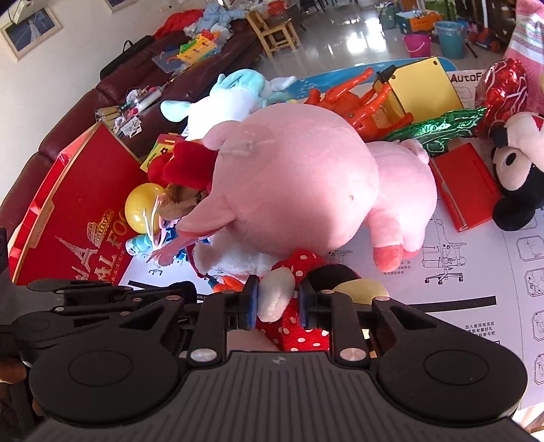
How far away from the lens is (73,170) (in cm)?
35.4

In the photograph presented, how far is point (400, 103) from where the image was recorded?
26.2 centimetres

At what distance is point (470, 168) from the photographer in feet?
0.769

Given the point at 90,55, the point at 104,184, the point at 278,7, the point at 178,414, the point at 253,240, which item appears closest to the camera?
the point at 178,414

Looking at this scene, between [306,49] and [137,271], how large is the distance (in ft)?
8.718

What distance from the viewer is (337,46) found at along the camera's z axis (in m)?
2.025

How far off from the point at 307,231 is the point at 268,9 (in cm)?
320.3

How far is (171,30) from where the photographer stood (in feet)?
6.693

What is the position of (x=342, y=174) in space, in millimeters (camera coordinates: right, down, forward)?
(40, -29, 157)

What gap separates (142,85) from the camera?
1721 millimetres

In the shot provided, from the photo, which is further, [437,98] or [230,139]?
[437,98]

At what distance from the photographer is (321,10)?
3.391 metres

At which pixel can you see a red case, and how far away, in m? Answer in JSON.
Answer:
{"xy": [466, 187], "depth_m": 0.230}

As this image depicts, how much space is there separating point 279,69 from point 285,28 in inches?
23.99

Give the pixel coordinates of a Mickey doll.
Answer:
[517, 170]

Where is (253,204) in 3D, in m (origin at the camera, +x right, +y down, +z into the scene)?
(-0.017, -0.010, 0.159)

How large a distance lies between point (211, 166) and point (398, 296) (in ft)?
0.762

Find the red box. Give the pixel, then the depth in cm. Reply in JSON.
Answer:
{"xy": [68, 217], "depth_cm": 34.8}

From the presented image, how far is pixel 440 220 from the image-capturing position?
0.808 ft
